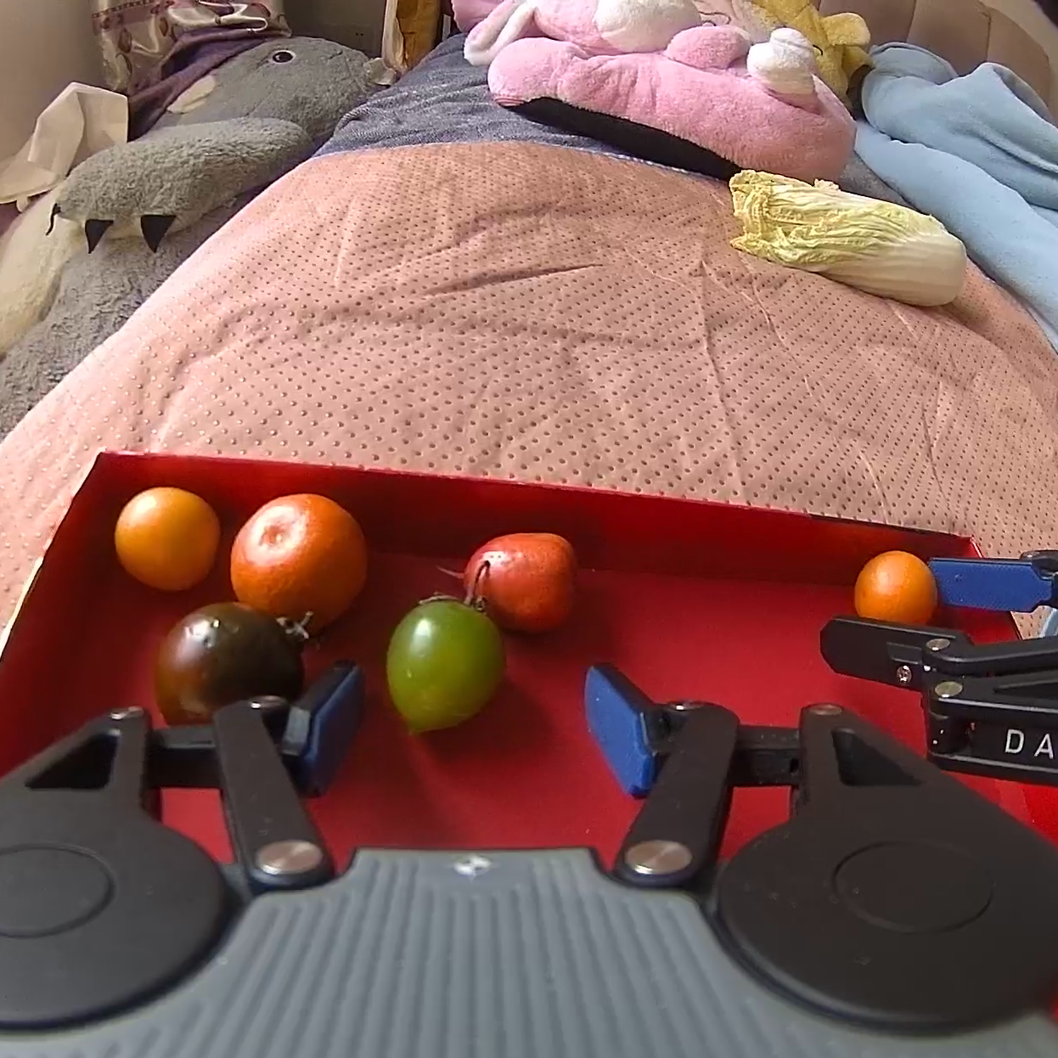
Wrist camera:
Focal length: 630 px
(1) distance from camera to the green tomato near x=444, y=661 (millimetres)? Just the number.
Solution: 153
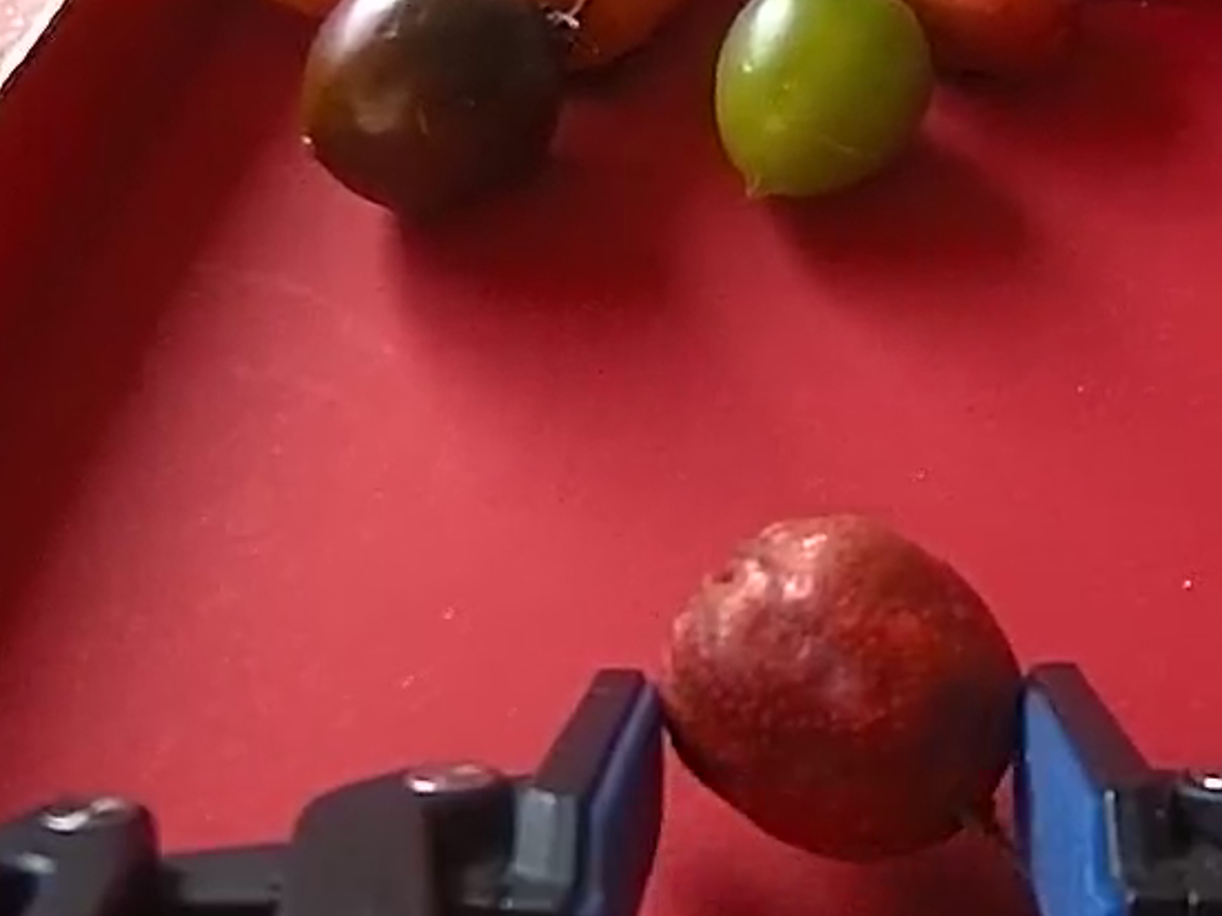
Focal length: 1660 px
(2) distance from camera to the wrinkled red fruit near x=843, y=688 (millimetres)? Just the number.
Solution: 144
